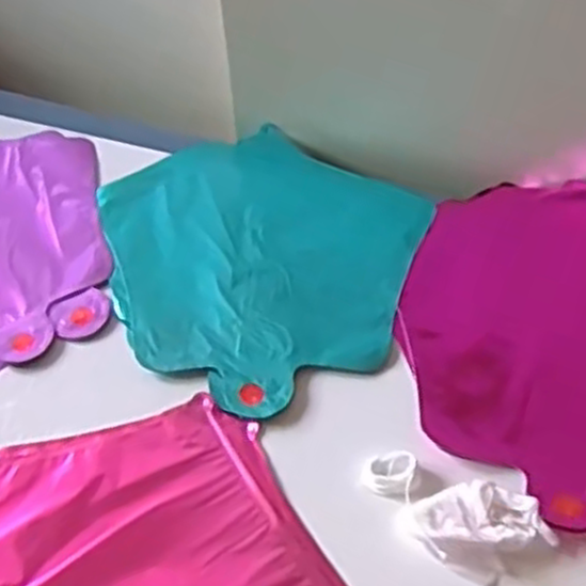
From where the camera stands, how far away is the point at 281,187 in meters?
0.668

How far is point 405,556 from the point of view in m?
0.466

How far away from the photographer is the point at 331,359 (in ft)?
1.800

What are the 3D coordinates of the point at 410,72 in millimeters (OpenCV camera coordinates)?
(92, -175, 670)

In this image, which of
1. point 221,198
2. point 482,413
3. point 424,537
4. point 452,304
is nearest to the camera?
point 424,537

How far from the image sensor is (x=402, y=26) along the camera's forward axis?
2.163ft

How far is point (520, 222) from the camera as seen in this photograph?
24.52 inches

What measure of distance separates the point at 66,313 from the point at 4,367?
57mm

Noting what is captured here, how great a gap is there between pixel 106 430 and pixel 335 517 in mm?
151

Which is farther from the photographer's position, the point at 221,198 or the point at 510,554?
the point at 221,198

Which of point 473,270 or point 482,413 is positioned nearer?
point 482,413

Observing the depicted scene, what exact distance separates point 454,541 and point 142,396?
20.6 cm

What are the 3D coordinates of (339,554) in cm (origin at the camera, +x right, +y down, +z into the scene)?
(2.5, 14.2, 46.7)

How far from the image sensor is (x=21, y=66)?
45.83 inches

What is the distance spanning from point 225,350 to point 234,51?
0.834 feet

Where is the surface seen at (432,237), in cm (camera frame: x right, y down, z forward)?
(9.9, -4.0, 61.3)

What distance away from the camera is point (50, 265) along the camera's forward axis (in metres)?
0.604

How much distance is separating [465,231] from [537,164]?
0.102 m

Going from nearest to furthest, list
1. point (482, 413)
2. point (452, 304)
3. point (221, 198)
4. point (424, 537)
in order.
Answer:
point (424, 537) < point (482, 413) < point (452, 304) < point (221, 198)

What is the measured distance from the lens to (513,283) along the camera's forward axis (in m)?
0.584

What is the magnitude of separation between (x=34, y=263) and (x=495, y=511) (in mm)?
357

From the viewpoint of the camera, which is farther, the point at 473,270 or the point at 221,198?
the point at 221,198

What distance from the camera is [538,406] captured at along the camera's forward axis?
0.518 meters
